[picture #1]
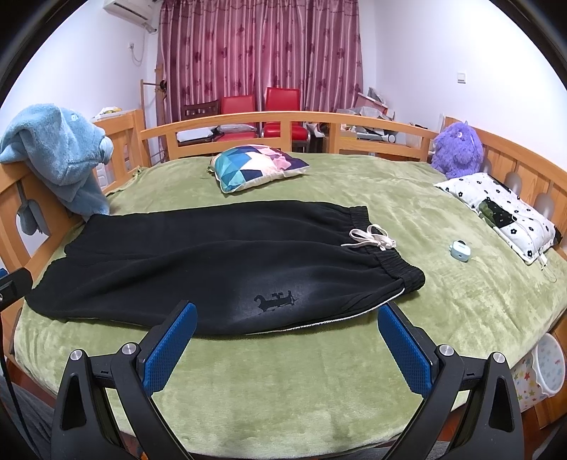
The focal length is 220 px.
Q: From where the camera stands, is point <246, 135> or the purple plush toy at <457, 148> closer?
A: the purple plush toy at <457, 148>
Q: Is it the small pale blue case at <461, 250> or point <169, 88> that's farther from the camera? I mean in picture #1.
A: point <169, 88>
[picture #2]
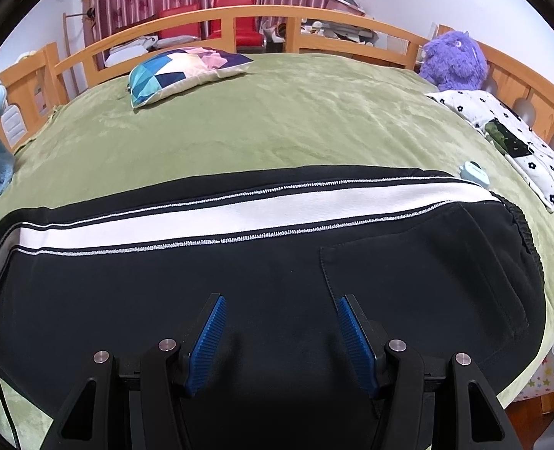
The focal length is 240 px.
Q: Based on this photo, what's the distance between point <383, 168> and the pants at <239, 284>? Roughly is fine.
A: 0.2 m
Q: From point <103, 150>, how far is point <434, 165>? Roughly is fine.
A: 0.6 m
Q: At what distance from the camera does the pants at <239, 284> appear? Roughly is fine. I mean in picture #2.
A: 0.2 m
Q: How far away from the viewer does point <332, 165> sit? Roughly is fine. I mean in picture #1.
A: 1.0 m
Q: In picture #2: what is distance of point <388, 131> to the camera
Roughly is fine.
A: 0.4 m
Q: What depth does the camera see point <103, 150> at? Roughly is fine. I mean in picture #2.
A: 0.4 m
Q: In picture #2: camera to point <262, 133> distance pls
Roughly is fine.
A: 0.4 m
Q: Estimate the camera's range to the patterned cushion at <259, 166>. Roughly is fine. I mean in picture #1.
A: 0.8 m
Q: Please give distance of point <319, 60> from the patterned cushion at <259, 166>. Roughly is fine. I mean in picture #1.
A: 2.1 m
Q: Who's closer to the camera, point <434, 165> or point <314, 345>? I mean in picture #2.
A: point <314, 345>
